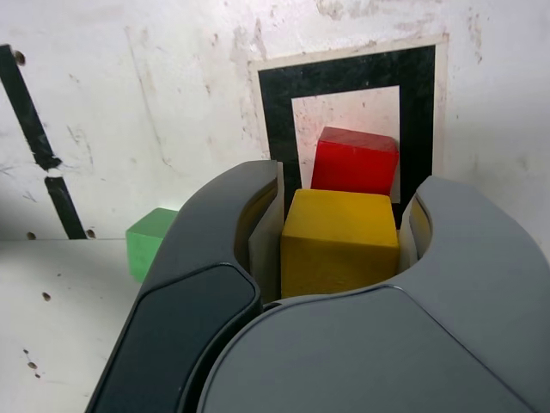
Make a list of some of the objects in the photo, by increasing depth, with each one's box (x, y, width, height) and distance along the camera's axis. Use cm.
1. red cube: [311, 127, 88, 68], 16.6 cm
2. green cube: [125, 208, 53, 74], 21.8 cm

